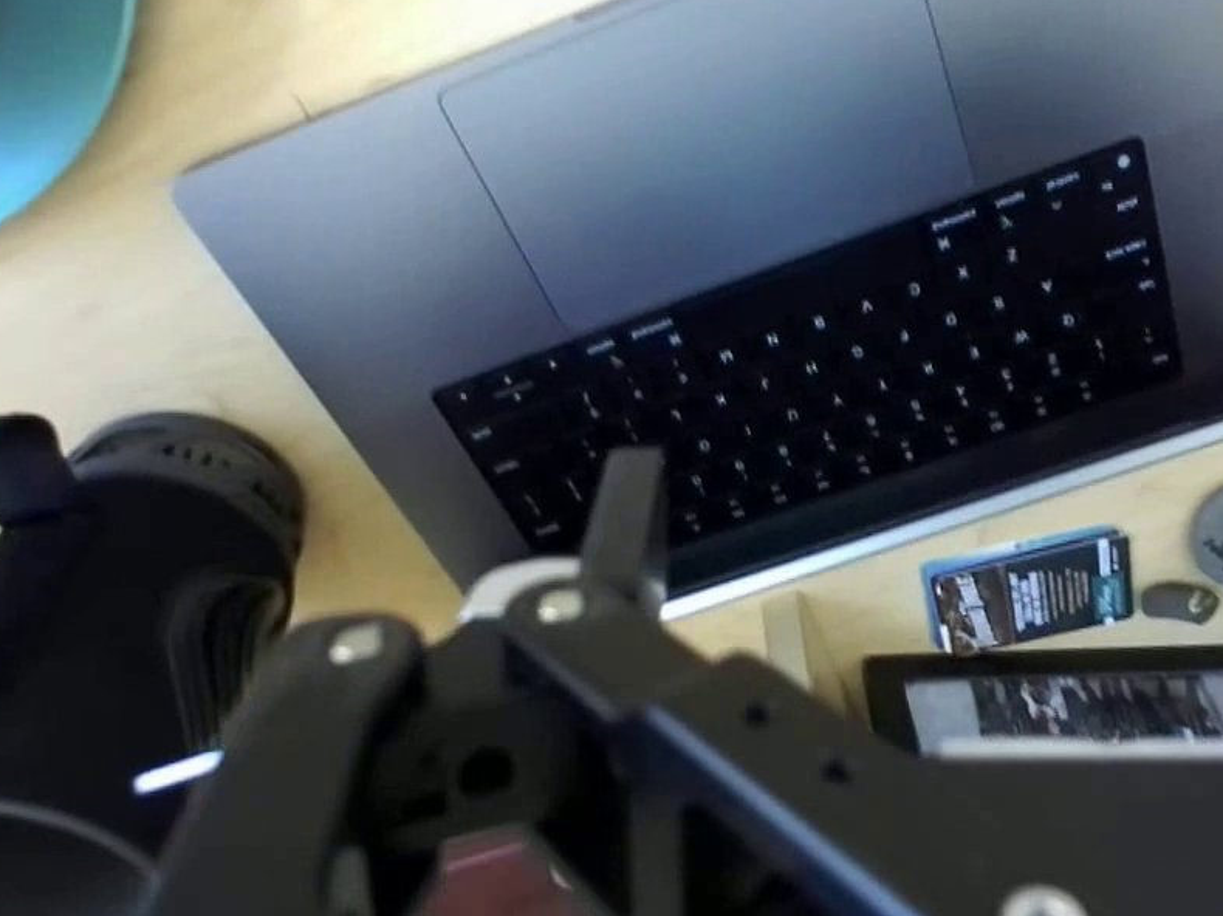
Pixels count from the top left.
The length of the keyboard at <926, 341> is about 279 mm.
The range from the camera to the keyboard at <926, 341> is 444 mm.
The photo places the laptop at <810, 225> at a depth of 414 mm.
